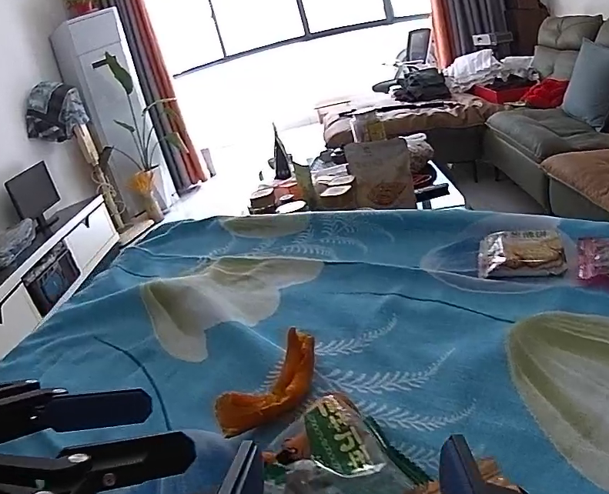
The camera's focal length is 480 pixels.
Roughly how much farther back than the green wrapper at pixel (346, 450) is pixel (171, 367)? Roughly 0.133 m
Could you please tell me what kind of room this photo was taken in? It looks like a living room.
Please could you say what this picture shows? Dark gripper parts reach over a blue patterned cloth holding an orange item and packaged snacks, with a sofa, a cluttered low table and a bright window behind.
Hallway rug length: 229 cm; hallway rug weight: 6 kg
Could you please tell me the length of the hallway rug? 229 cm
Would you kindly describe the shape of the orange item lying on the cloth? It is elongated and bent, somewhat like a curved letter L.
